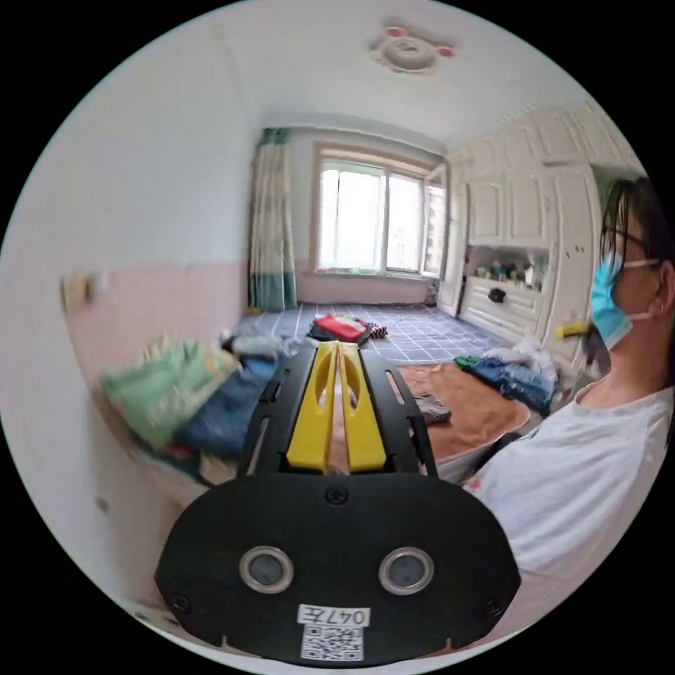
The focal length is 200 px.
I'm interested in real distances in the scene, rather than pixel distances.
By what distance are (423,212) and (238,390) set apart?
13.487 ft

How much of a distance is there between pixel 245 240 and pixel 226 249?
750 mm

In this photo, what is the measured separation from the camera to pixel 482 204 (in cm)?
206.2

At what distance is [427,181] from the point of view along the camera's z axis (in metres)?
2.848

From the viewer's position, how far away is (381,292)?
130.62 inches

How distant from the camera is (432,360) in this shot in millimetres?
1668

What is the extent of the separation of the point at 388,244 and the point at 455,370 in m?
2.739

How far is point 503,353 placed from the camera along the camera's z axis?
160.3cm

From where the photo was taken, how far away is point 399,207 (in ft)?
10.070

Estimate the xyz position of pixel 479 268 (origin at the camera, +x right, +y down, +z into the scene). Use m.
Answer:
(2.202, -1.178, 2.523)

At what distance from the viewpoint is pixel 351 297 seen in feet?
10.577

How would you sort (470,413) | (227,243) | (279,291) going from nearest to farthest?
(470,413) < (227,243) < (279,291)

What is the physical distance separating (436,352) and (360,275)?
186.0 centimetres

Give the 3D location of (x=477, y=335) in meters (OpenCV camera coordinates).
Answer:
(1.922, -0.117, 2.368)

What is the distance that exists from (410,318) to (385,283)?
0.803m

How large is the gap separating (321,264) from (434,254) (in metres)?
2.026

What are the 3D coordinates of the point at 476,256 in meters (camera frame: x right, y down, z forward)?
(2.141, -1.351, 2.496)

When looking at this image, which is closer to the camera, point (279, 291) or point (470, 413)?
point (470, 413)

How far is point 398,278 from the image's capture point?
3.298 m

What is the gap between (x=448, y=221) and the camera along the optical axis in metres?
2.690

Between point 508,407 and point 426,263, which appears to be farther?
point 426,263

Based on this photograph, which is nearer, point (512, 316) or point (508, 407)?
point (508, 407)

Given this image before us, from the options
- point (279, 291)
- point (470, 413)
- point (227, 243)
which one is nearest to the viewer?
point (470, 413)
